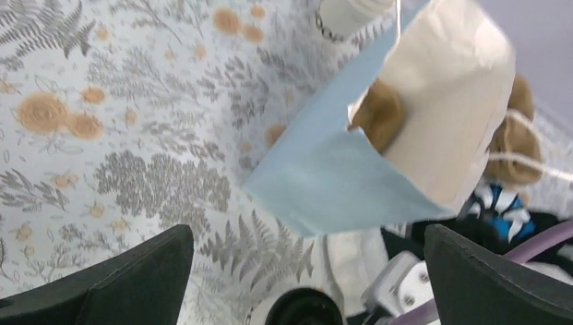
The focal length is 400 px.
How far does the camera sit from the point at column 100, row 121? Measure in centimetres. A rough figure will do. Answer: 48 cm
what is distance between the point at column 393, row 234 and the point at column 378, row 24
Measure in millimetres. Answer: 386 mm
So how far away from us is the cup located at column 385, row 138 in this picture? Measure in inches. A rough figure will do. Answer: 21 in
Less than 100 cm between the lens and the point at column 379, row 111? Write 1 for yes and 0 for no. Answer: 1
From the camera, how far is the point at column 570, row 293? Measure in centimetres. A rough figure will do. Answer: 8 cm
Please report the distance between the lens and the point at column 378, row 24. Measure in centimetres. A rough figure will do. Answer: 71 cm
